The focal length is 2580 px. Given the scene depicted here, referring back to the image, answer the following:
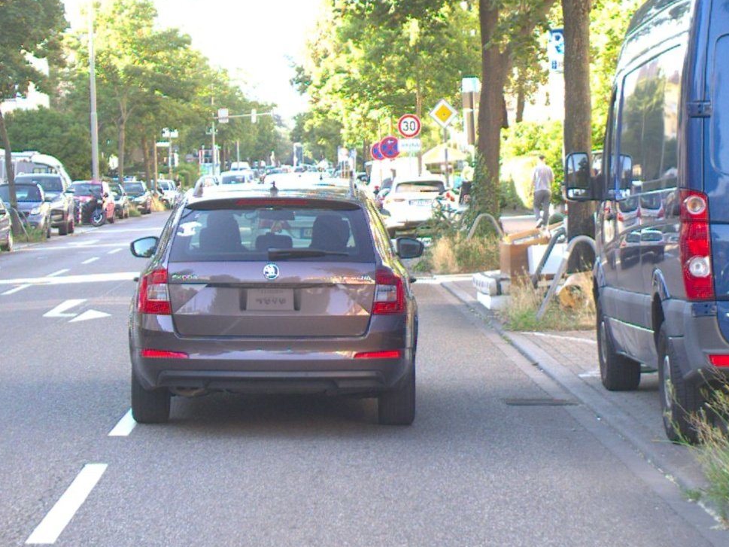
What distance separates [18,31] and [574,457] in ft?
134

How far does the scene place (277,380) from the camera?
1440 centimetres

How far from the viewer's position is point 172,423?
15221mm

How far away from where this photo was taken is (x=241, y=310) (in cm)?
1429

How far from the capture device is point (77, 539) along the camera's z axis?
429 inches

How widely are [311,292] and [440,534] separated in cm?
343

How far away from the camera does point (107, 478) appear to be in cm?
1316

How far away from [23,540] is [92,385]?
7966mm

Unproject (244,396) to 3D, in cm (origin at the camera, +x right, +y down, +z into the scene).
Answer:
(-68, 69, 1456)

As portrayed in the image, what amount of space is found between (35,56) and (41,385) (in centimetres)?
4876

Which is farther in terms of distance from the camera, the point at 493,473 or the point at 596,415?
the point at 596,415

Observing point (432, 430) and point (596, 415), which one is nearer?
point (432, 430)

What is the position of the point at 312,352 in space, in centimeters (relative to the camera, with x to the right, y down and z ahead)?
(-29, 44, 1442)

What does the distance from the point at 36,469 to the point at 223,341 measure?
5.01 feet

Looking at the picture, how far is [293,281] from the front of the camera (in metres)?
14.5

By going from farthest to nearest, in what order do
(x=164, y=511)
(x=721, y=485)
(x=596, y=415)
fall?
(x=596, y=415), (x=721, y=485), (x=164, y=511)

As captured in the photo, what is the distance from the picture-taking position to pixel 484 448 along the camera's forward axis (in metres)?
14.7

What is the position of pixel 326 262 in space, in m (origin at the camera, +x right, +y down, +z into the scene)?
(-0.21, -0.06, 14.49)

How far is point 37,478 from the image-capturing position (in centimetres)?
1308

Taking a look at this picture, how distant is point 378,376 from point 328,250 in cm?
80

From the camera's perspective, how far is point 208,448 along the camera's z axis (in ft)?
47.4

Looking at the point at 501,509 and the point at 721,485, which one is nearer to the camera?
the point at 501,509

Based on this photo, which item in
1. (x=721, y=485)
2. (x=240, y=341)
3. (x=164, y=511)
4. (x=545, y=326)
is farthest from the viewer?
(x=545, y=326)
